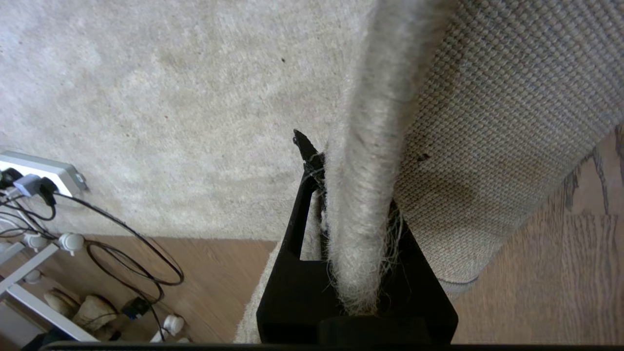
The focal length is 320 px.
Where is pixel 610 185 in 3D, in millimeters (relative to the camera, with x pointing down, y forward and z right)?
(3, 270, 254)

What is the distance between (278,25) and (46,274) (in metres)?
1.36

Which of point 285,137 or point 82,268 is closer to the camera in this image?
point 285,137

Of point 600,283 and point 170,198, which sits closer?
point 600,283

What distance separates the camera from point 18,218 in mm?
789

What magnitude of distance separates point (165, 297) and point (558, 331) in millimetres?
836

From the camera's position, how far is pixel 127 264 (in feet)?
2.59

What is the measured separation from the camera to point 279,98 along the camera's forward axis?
0.31 metres

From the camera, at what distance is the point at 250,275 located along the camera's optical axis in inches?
23.38

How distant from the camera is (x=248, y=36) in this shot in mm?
280

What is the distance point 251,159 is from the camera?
1.227ft

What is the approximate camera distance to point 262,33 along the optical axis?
0.27 metres

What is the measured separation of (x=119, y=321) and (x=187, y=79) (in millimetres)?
1174

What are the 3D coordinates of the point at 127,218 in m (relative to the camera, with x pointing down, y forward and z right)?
(0.068, 0.583, -0.345)

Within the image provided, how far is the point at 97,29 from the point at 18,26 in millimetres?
132

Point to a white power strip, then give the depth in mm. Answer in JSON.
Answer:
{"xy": [41, 168], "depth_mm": 529}

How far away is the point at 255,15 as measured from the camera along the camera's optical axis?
0.873 ft
